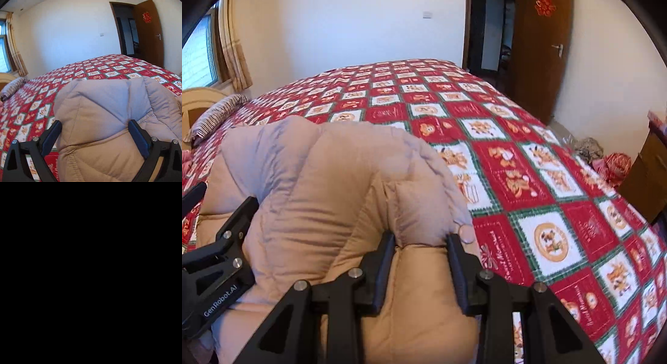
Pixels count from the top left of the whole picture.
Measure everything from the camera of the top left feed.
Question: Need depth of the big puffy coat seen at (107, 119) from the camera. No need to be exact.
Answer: 10cm

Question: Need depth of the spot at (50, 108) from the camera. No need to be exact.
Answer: 35cm

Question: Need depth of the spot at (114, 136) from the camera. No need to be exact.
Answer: 9cm

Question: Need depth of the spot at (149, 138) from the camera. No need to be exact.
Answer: 6cm

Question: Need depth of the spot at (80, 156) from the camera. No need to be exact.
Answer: 7cm

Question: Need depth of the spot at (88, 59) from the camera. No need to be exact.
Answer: 121cm

